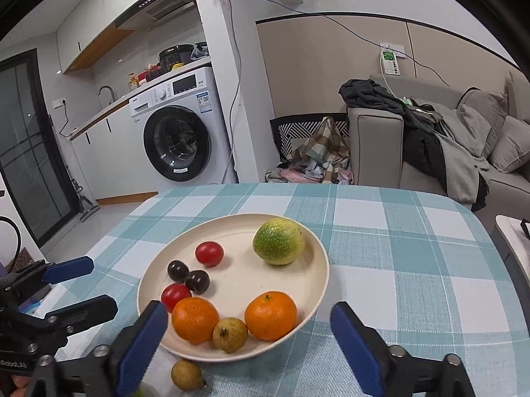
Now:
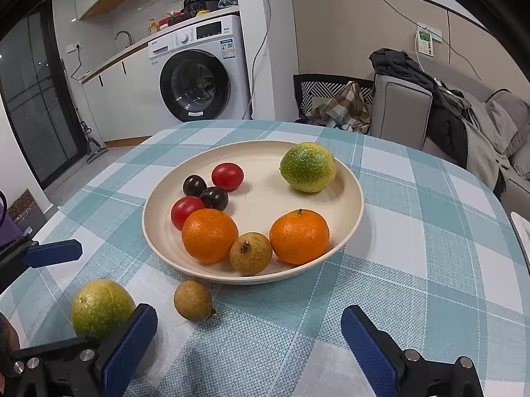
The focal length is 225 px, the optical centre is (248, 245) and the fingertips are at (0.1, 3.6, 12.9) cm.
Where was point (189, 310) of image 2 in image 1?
[183, 384]
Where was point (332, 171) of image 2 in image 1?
[300, 244]
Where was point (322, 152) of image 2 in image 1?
[288, 228]
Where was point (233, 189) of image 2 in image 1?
[215, 264]
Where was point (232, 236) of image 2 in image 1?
[213, 321]
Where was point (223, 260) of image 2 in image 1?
[208, 341]
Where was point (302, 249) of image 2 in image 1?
[271, 329]
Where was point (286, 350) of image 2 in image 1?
out of view
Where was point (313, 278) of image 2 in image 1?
[287, 348]
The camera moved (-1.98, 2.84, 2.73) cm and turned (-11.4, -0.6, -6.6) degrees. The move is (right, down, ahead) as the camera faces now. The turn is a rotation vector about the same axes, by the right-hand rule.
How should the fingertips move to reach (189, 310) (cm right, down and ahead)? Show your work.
Match in image 1: (183, 384)
Lens distortion: too large to triangulate
Estimated depth ≈ 12.5 cm
Right of the camera ≈ -3.5 cm
Down from the camera ≈ 3.8 cm
Offset = (right, down, depth) - fingertips = (-3.5, 3.8, 12.5) - (0.1, 3.6, 12.9) = (-3.6, 0.2, -0.4) cm
Between the fingers? maybe
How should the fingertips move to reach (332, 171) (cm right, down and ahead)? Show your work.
Match in image 1: (300, 244)
Lens distortion: too large to triangulate
Estimated depth ≈ 18.2 cm
Right of the camera ≈ 7.5 cm
Down from the camera ≈ -6.7 cm
Offset = (right, down, depth) - fingertips = (7.5, -6.7, 18.2) - (0.1, 3.6, 12.9) = (7.4, -10.3, 5.3) cm
Between the fingers? no
